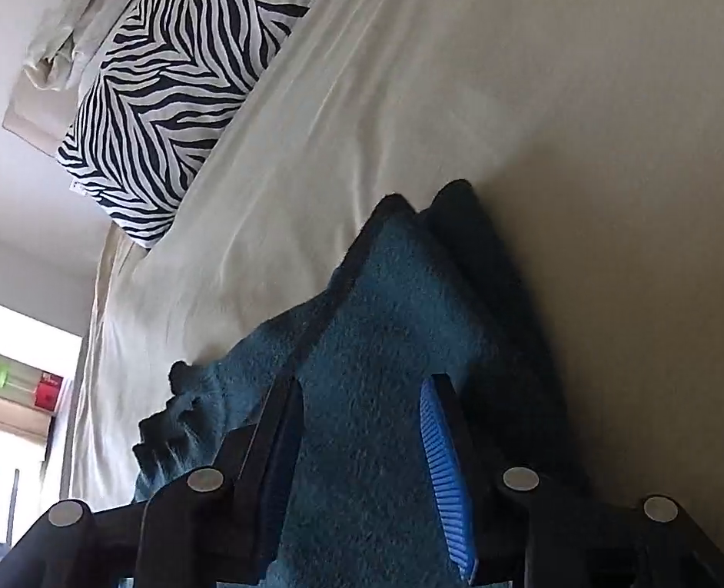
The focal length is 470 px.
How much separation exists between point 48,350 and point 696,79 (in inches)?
92.23

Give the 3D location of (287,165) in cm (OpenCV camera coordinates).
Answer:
(-5.4, -9.3, 33.4)

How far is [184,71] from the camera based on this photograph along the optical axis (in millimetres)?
576

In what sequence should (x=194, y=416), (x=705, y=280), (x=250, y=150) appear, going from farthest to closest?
(x=250, y=150) → (x=194, y=416) → (x=705, y=280)

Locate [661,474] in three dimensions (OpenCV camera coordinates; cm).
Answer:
(7.0, 4.4, 8.9)

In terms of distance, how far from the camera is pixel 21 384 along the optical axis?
6.594 feet

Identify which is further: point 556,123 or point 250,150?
point 250,150

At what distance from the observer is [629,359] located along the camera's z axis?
4.22 inches

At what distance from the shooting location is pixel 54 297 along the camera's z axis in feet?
6.162

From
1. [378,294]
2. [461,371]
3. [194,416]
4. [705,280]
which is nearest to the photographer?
[705,280]

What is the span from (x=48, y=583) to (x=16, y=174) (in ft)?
7.372

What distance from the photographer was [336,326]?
0.185 meters

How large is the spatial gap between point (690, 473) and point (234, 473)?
0.098 metres

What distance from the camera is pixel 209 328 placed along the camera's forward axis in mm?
346

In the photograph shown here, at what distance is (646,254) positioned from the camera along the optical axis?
0.365 feet

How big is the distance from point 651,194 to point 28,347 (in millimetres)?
2357

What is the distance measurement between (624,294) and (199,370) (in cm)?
27.6

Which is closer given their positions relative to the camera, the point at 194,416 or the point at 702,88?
the point at 702,88

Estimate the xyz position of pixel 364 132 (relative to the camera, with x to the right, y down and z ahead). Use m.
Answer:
(0.002, -0.092, 0.259)

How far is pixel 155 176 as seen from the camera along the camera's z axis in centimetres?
65.1

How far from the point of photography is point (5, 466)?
1.963 meters

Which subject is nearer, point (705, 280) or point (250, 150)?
point (705, 280)

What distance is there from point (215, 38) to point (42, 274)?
1922mm
